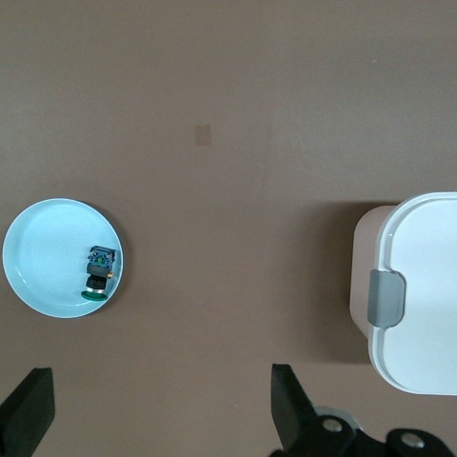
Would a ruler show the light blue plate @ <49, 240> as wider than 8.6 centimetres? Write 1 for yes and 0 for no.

1

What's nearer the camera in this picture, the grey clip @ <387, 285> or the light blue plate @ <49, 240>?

The grey clip.

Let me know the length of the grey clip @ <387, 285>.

6.2 centimetres.

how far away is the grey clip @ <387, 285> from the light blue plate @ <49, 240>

46.6 centimetres.

